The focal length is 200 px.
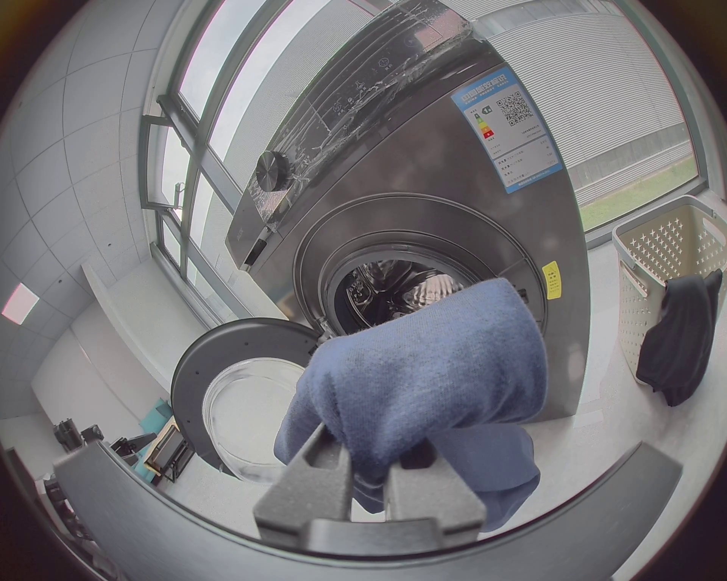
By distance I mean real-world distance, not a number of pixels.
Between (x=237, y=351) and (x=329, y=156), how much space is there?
0.393 m

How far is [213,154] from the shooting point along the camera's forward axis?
3.775ft

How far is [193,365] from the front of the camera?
0.309 meters

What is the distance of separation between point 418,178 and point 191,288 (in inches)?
170.47

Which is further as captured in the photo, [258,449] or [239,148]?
[239,148]

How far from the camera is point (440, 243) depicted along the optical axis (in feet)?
0.761

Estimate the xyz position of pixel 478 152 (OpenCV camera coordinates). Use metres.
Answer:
(0.110, -0.133, 0.148)

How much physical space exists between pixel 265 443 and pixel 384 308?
1.726 ft

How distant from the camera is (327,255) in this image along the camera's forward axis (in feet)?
1.044

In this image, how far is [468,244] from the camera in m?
0.216

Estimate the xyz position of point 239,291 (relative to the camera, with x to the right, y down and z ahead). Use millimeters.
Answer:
(-1589, 22, 2246)

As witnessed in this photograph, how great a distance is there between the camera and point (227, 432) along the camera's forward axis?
12.38 inches

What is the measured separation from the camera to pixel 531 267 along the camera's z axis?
7.49 inches

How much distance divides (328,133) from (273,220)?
171 millimetres

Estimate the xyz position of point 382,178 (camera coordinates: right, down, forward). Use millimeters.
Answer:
(20, -126, 204)

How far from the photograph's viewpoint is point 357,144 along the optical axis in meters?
0.186

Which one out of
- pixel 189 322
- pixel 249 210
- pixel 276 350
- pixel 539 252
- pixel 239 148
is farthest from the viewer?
pixel 189 322

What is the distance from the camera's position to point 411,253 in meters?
0.250

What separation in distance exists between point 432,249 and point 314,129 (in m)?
0.206

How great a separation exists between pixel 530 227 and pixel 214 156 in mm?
1997

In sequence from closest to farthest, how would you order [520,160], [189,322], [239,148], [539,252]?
[520,160] → [539,252] → [239,148] → [189,322]

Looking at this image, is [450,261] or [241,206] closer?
[450,261]
